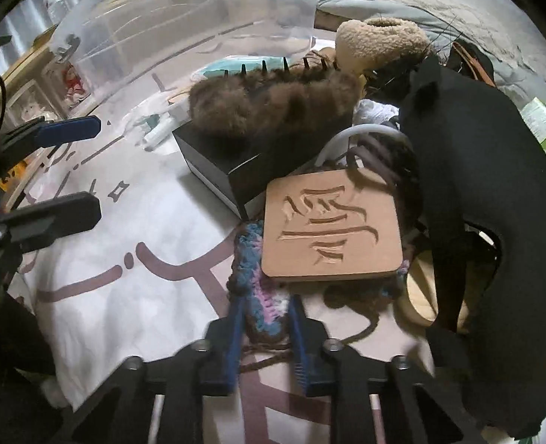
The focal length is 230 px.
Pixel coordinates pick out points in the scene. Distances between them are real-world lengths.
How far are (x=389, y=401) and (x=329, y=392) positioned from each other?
2.2 cm

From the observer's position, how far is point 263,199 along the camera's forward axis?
149mm

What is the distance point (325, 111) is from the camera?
0.12 m

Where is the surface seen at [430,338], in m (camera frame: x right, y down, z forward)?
(0.081, 0.056, 0.085)

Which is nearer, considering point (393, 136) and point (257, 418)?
point (257, 418)

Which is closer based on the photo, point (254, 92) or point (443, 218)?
point (443, 218)

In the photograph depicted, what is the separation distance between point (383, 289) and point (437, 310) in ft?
0.11

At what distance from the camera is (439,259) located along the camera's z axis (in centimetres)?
9.0

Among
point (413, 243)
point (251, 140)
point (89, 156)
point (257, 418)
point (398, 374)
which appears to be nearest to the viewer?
point (398, 374)

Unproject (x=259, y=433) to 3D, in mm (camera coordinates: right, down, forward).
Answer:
(-6, 106, 80)

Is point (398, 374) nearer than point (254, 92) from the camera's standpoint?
Yes

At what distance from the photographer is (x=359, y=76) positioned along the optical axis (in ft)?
0.78

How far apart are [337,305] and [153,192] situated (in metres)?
0.18

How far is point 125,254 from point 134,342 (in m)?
0.07

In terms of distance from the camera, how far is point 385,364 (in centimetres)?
6.7

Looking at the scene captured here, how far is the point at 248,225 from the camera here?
0.15m

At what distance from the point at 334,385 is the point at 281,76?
0.25m

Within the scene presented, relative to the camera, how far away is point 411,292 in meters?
0.10

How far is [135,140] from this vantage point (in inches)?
10.57

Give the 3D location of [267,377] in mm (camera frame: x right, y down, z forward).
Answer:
(-2, 79, 98)

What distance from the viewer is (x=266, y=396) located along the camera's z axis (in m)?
0.09

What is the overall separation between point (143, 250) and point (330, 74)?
188 millimetres

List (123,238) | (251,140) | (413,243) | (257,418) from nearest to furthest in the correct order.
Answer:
(257,418)
(413,243)
(251,140)
(123,238)
